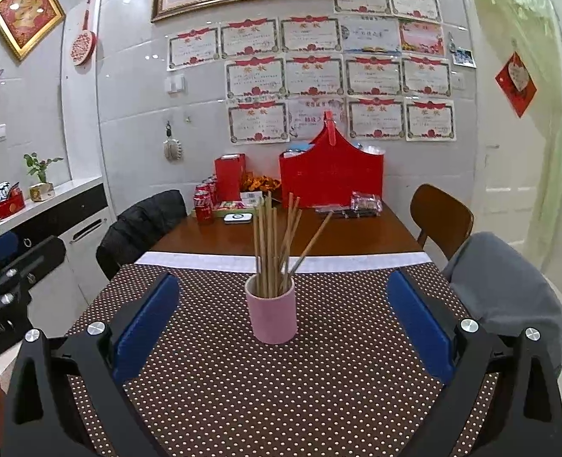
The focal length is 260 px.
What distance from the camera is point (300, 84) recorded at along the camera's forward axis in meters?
1.009

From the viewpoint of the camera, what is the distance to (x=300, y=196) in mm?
1024

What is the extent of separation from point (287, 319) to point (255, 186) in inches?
29.84

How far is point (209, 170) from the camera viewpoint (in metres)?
1.214

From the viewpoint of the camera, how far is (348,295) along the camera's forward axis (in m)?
0.531

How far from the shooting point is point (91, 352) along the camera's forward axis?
0.057 m

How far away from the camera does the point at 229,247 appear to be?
766 millimetres

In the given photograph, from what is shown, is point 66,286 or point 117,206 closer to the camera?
point 66,286

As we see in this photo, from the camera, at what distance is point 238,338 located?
44.2 centimetres

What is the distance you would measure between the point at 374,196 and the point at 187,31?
3.765 ft

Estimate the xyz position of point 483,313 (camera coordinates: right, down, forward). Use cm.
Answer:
(44.8, 20.7, 43.5)

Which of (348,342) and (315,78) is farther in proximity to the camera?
(315,78)

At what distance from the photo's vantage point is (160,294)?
0.094 metres

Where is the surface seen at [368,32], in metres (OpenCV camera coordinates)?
(0.388, -0.849, 0.865)

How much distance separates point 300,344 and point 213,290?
9.73 inches

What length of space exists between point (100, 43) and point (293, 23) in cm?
112.0

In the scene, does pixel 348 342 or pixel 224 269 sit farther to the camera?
pixel 224 269
